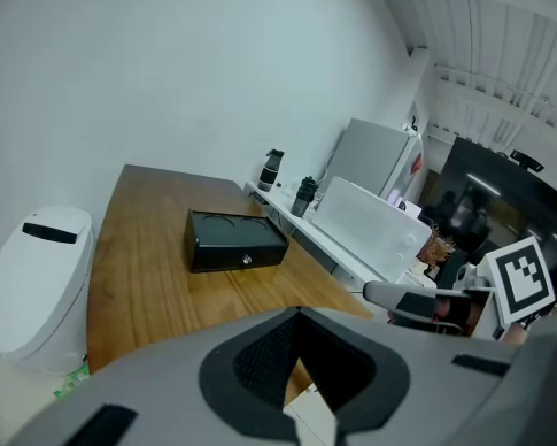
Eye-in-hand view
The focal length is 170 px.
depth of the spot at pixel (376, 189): 103.6 centimeters
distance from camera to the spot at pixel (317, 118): 109.7 centimeters
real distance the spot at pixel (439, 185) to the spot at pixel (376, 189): 46.3 centimeters
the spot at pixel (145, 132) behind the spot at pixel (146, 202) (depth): 14.8 centimeters
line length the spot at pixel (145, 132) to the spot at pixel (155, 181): 24.5 centimeters
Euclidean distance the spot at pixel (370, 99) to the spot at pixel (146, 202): 178.1 centimeters
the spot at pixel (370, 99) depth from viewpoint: 123.7 centimeters
